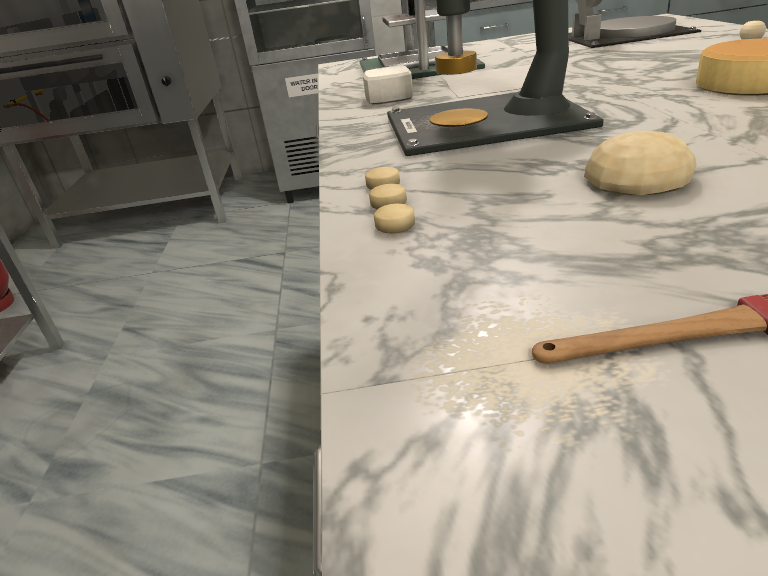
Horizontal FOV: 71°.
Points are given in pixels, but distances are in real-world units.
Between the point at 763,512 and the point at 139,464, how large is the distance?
1.535 meters

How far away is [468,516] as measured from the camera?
26.9 cm

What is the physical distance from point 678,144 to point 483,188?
20.1 cm

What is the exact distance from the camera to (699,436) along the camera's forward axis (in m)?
0.293

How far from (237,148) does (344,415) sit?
3325 millimetres

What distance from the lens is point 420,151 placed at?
0.742 meters

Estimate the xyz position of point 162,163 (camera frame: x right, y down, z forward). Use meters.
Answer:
(-1.337, -0.752, 3.263)

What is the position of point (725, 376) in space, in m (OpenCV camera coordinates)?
(0.207, 0.054, 0.328)

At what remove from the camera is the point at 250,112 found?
3.291m

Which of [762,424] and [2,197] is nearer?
[762,424]

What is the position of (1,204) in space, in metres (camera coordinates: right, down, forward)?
(-2.063, -0.450, 2.916)

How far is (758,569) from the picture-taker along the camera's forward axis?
0.231 meters

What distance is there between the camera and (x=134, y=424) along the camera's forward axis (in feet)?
5.298

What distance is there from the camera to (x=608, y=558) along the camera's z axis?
24.3cm

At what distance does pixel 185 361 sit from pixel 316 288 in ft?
1.874

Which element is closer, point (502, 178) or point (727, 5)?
point (502, 178)

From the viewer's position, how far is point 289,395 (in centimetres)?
164.2

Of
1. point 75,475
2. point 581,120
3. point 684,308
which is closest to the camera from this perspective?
point 684,308

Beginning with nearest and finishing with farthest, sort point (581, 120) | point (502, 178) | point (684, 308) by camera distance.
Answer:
point (684, 308) < point (502, 178) < point (581, 120)

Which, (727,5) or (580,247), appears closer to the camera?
(580,247)

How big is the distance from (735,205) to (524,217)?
0.194m

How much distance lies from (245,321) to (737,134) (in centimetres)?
168.3

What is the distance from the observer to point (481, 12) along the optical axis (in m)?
2.514
